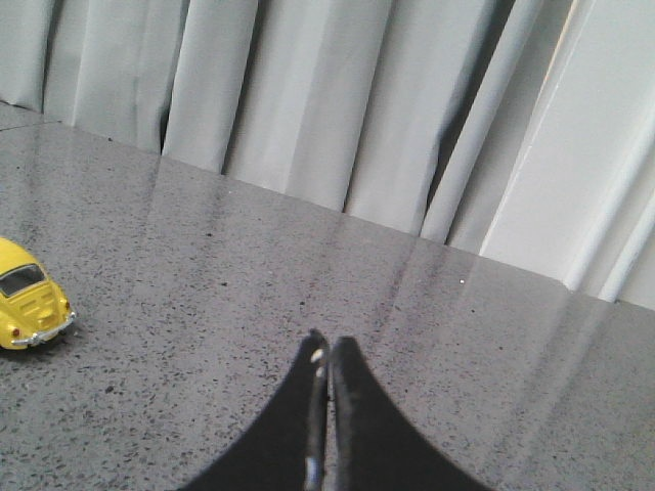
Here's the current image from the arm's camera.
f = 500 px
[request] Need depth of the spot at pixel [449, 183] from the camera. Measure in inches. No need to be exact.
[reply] It's about 25 inches away.
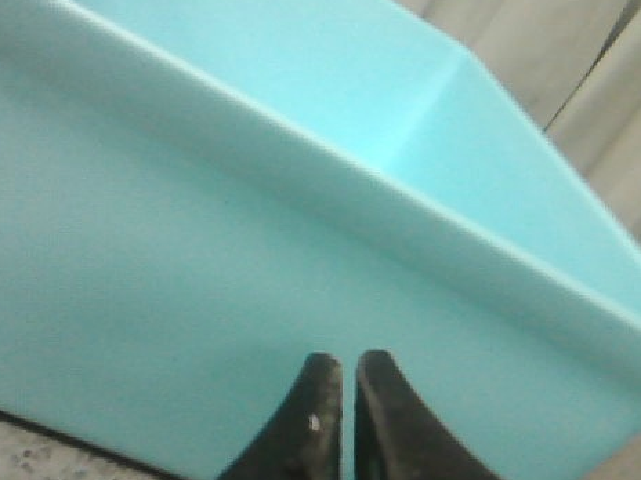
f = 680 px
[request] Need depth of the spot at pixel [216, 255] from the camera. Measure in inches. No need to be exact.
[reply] It's about 6 inches away.
